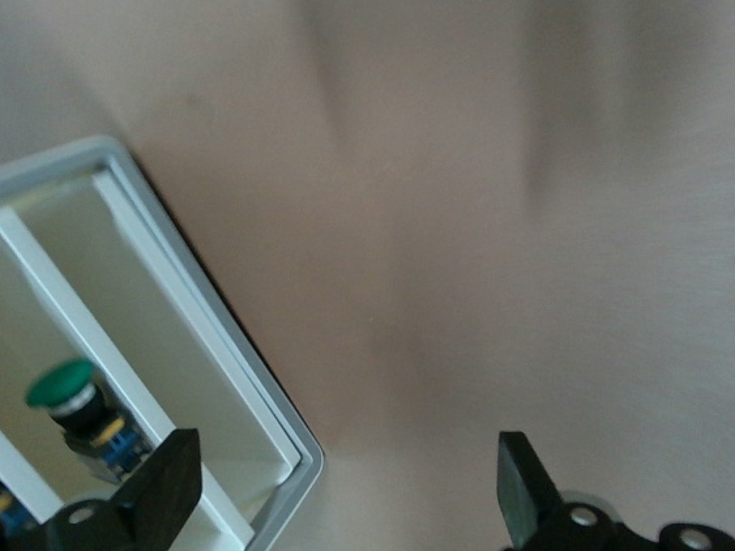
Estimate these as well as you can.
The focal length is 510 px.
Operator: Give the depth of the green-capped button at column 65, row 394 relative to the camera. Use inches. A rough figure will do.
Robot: 12 in
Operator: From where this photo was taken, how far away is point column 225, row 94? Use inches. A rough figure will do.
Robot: 11 in
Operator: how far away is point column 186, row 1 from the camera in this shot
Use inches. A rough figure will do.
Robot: 10 in
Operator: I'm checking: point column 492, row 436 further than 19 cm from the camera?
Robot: yep
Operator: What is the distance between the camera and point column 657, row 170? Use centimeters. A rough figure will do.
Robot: 19 cm
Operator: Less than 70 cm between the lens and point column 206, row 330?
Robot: yep
